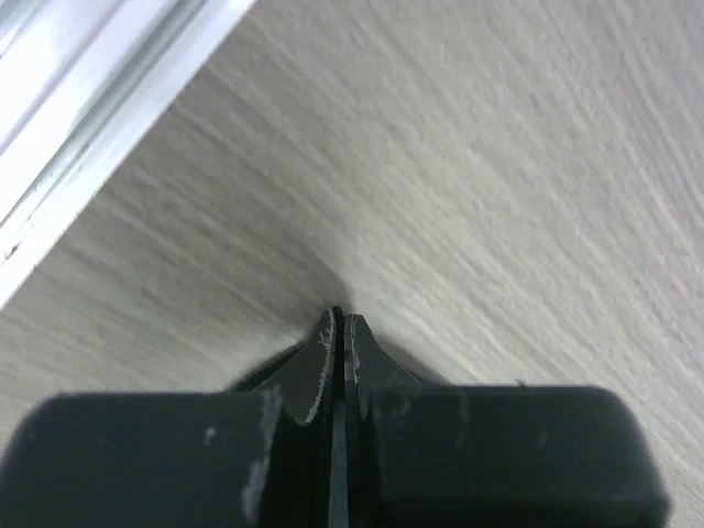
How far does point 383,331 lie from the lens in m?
0.161

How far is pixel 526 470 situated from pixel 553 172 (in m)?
0.154

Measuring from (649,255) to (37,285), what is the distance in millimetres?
233

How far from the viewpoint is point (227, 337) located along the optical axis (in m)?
0.144

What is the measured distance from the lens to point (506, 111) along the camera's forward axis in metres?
0.148

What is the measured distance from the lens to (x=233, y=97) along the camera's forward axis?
122 mm

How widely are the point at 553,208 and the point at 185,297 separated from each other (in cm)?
13.8

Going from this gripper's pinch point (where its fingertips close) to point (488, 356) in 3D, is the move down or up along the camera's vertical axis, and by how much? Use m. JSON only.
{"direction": "down", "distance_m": 0.020}

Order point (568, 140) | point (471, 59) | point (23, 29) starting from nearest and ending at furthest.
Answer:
point (23, 29)
point (471, 59)
point (568, 140)

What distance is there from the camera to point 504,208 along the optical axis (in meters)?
0.160

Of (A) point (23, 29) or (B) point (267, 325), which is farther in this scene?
(B) point (267, 325)

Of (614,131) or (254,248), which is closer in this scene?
(254,248)

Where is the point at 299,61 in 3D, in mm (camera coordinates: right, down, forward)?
(-15, -59, 124)

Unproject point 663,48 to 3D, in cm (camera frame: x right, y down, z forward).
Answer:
(11.5, -8.1, 15.9)

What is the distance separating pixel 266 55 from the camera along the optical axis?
0.121m

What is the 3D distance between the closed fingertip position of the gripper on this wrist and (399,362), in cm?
3.4

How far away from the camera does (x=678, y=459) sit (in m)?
0.250

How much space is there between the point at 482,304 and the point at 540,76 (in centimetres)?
8.5

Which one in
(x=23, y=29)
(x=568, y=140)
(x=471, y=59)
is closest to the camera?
(x=23, y=29)

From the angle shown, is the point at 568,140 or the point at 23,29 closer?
the point at 23,29

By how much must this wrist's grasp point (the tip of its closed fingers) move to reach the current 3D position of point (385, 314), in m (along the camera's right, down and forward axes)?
(0.015, -0.001, 0.009)

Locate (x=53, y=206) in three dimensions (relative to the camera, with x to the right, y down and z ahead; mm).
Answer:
(-83, -17, 119)

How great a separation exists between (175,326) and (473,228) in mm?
108

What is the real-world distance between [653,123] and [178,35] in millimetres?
174

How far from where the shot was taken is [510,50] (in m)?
0.141

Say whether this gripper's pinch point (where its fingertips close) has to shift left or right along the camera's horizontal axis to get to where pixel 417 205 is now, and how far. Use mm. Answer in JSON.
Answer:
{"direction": "right", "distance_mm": 25}

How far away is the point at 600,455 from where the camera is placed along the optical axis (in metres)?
0.031
